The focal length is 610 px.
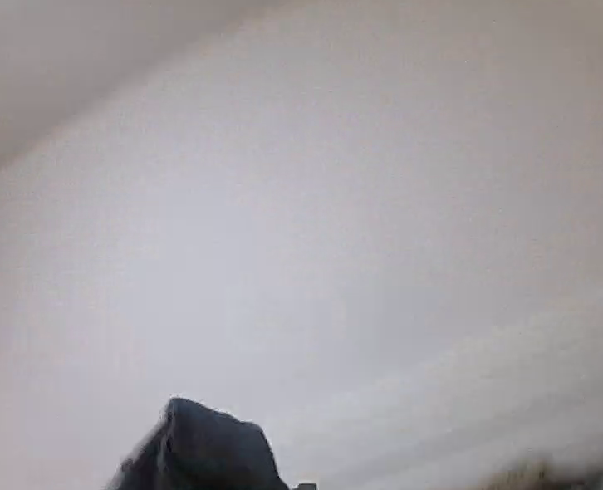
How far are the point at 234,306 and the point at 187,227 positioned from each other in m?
0.346

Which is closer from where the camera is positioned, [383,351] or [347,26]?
[383,351]

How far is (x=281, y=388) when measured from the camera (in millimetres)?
1981

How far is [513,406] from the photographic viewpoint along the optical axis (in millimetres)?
1731

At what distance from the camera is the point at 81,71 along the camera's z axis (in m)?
2.275

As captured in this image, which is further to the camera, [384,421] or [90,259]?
[90,259]

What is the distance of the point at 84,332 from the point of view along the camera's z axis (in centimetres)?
225.5

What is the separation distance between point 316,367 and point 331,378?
6.4 centimetres

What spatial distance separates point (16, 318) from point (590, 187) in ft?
7.295

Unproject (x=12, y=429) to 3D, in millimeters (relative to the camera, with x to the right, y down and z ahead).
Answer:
(-1202, 728, 2278)

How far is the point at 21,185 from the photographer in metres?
2.489

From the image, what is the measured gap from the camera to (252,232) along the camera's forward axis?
6.992 ft

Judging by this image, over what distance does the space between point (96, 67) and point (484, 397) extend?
1857mm

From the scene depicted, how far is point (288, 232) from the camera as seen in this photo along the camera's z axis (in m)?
2.093

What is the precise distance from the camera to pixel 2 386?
7.635 ft

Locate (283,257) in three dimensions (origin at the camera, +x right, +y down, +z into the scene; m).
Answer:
(-0.060, 0.040, 2.080)

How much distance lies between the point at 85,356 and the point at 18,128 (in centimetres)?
101.3

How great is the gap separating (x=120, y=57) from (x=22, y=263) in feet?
3.068

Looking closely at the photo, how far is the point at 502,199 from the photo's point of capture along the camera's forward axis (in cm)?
191.0

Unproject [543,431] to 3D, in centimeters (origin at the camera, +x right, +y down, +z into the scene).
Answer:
(72.6, 53.1, 168.0)

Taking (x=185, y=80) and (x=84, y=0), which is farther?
(x=185, y=80)
